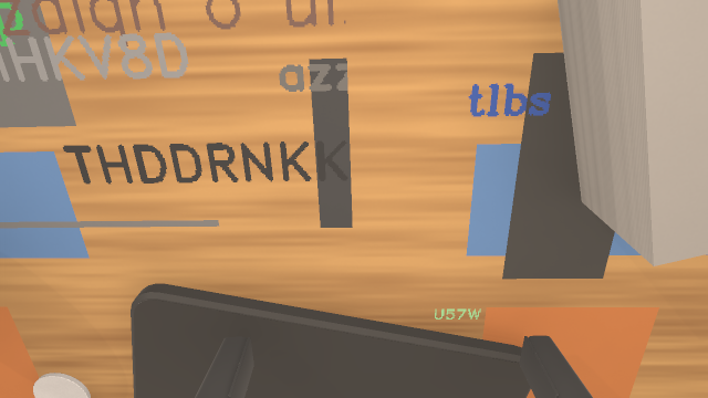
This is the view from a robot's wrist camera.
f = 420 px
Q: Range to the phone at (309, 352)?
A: about 15.1 centimetres
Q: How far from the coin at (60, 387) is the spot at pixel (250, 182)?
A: about 12.6 centimetres
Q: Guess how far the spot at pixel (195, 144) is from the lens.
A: about 12.9 centimetres
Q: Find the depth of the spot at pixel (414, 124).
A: about 12.4 centimetres
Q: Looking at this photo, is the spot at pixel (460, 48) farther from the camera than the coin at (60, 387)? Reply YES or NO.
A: NO
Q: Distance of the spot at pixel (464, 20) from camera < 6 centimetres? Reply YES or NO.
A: NO
